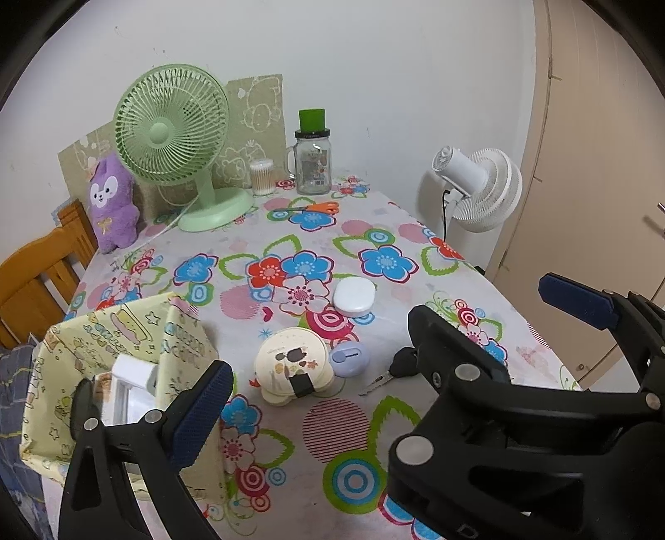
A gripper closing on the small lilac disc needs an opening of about four centimetres.
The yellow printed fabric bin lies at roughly eighteen centimetres from the camera.
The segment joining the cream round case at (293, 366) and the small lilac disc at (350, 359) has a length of five centimetres.
